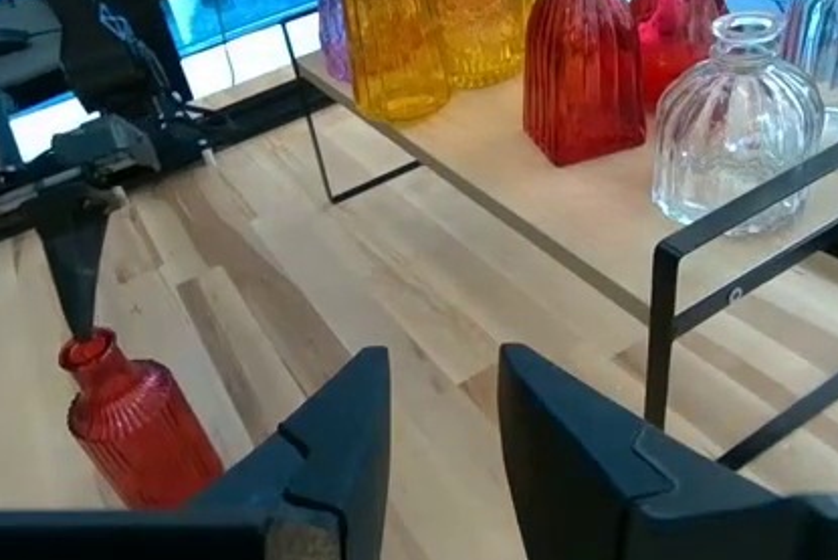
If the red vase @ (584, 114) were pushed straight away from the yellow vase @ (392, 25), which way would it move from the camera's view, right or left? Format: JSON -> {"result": "right"}
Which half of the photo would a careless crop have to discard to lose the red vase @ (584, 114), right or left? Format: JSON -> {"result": "right"}
